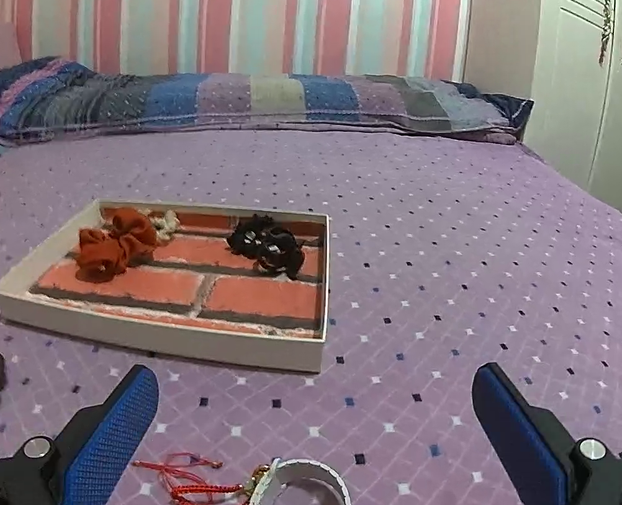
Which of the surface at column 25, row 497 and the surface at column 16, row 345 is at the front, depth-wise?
the surface at column 25, row 497

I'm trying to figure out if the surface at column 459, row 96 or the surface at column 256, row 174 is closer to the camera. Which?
the surface at column 256, row 174

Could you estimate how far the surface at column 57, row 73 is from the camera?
126.3 centimetres

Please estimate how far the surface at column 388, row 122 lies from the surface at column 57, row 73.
139.7 centimetres

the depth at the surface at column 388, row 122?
113.3 centimetres

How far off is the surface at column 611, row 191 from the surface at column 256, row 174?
157.1 centimetres

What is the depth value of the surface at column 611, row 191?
131.3 centimetres

